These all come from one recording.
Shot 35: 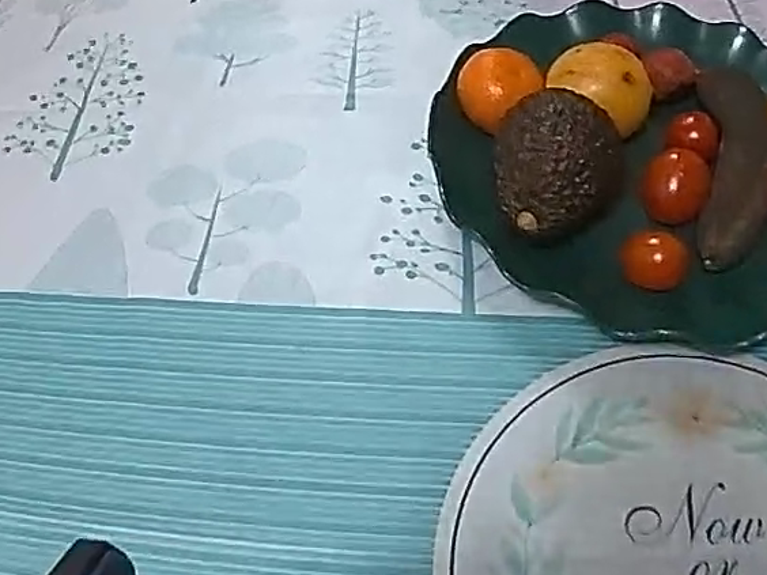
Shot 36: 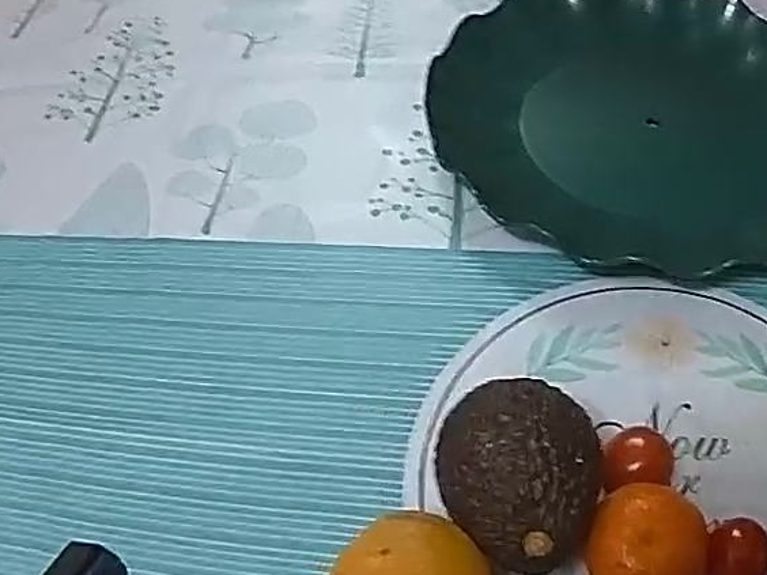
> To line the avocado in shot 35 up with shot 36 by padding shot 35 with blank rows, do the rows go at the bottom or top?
Top
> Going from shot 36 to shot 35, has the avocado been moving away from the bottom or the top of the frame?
The bottom
